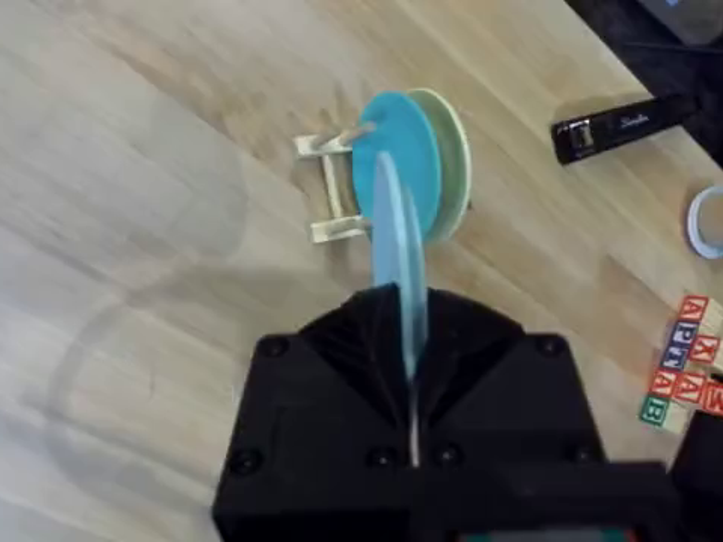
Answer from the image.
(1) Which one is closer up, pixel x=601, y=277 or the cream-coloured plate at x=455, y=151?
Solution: The cream-coloured plate at x=455, y=151, by the look of it.
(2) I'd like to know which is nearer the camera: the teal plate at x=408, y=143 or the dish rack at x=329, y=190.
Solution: It looks like the teal plate is nearer.
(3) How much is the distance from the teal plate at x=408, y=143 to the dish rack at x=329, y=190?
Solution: They're about 9.2 cm apart.
